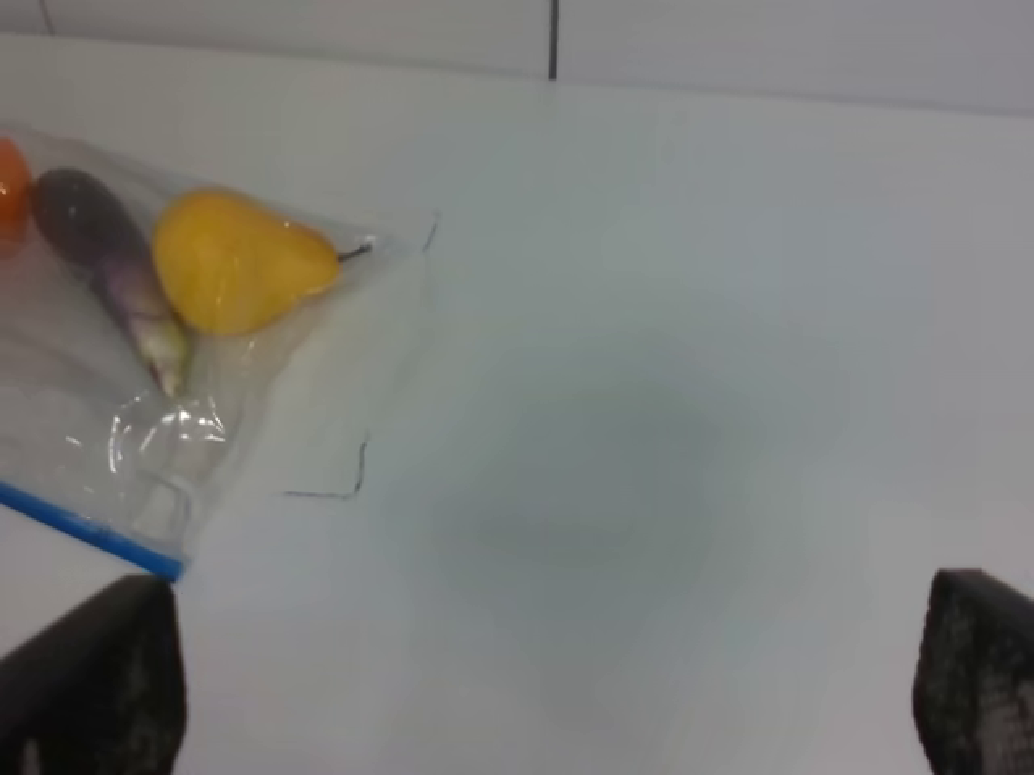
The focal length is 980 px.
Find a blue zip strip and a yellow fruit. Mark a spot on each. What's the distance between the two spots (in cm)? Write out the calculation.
Blue zip strip: at (34, 507), depth ≈ 45.8 cm
Yellow fruit: at (235, 262), depth ≈ 51.2 cm
Difference in the image plane ≈ 14.2 cm
Depth difference = 51.2 − 45.8 = 5.4 cm
Distance = √(difference in the image plane² + depth difference²) = √(14.2² + 5.4²) = 15.2 cm
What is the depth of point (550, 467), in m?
0.47
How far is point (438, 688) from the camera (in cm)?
40.3
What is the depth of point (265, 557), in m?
0.44
